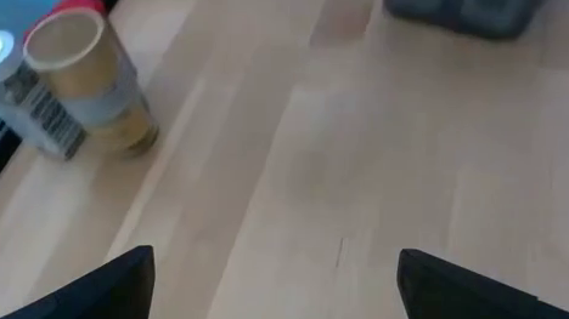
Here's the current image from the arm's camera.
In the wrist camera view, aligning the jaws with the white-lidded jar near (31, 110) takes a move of 16.9 cm to the left and 1.5 cm up.
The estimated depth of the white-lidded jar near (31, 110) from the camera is 30.9 cm.
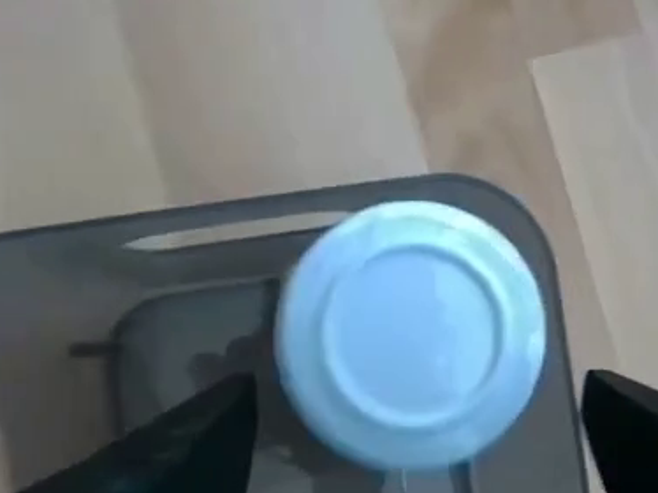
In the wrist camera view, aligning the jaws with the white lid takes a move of 0.3 cm to the left and 1.9 cm up.
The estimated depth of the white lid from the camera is 9.3 cm.
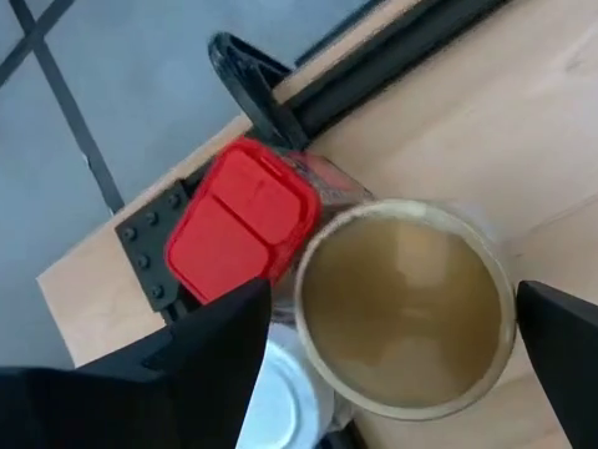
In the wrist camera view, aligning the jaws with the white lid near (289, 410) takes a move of 2.7 cm to the left and 3.7 cm down.
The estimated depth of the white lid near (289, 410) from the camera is 12.1 cm.
